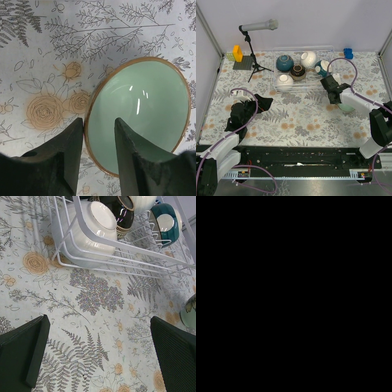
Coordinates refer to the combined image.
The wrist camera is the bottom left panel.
(1) For alignment with the dish rack seen at (139,248), is a rightward move of the end effector required? Reply YES or NO.
Solution: YES
(2) How much more forward travel do the fingers need to be level with the dish rack seen at (139,248) in centimeters? Leave out the unit.
Solution: 13.8
